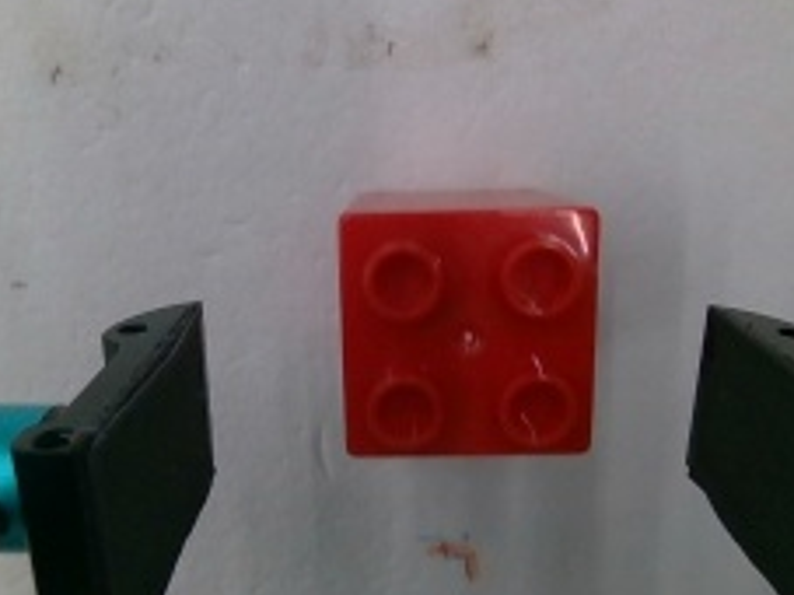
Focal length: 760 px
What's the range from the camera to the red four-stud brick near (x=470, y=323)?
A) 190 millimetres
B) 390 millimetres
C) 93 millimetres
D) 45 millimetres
C
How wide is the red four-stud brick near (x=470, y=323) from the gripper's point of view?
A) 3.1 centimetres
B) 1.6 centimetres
A
